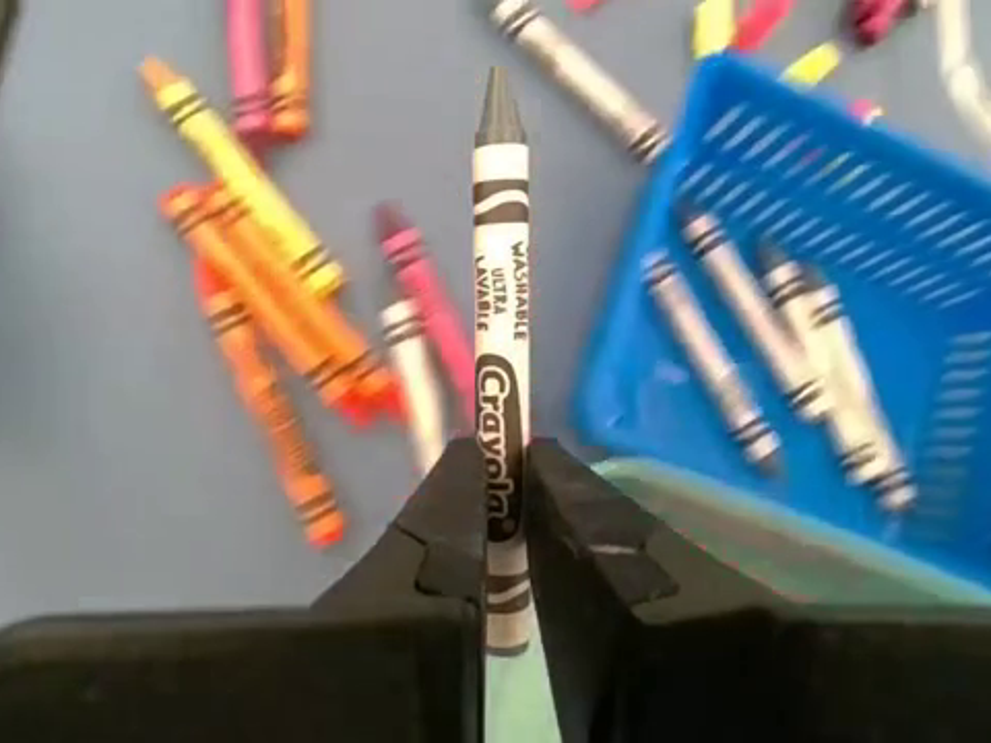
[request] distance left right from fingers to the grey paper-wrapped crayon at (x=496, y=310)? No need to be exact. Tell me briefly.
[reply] My estimate is 2 mm left.
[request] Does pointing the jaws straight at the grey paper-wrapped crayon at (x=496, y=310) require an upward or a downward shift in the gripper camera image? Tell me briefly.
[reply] The answer is up.
